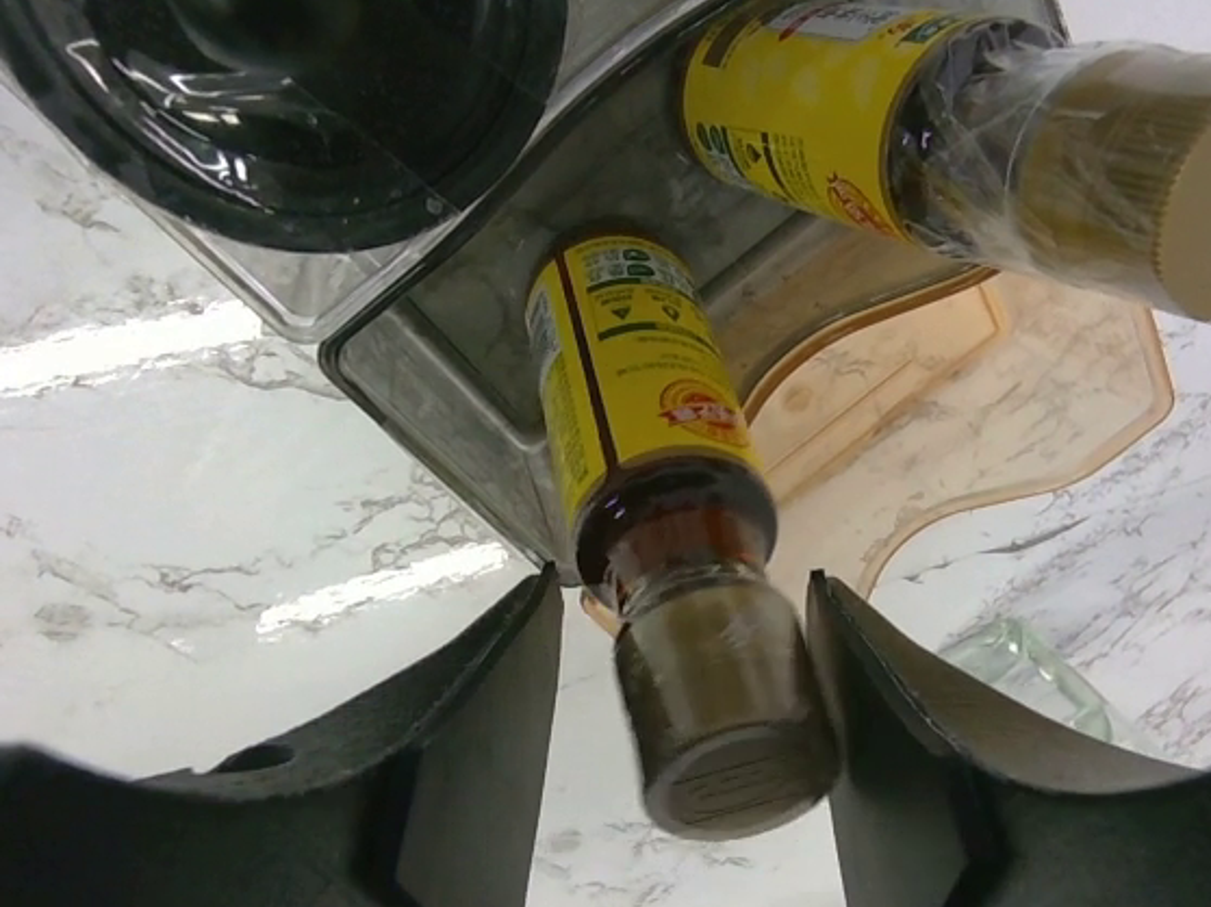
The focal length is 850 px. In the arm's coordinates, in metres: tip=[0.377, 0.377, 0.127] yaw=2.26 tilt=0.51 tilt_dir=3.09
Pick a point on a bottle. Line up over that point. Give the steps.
Bottle: pixel (663, 491)
Spot straight below the gripper: (679, 595)
Error right in the picture ≈ -0.003 m
Error up in the picture ≈ 0.022 m
Picture right, in the arm's axes = (cos(yaw), sin(yaw)) = (cos(2.26), sin(2.26)) = (-0.636, 0.772)
Picture up, in the arm's axes = (-sin(yaw), cos(yaw)) = (-0.772, -0.636)
Move = error right × picture right + error up × picture up = -0.003 × (-0.636, 0.772) + 0.022 × (-0.772, -0.636) = (-0.015, -0.016) m
Target = tip + move = (0.377, 0.377) + (-0.015, -0.016) = (0.362, 0.361) m
Length of the move = √((-0.015)² + (-0.016)²) = 0.022 m
Lined up to begin with (within 0.02 m)? 0.022 ≥ 0.02, so no
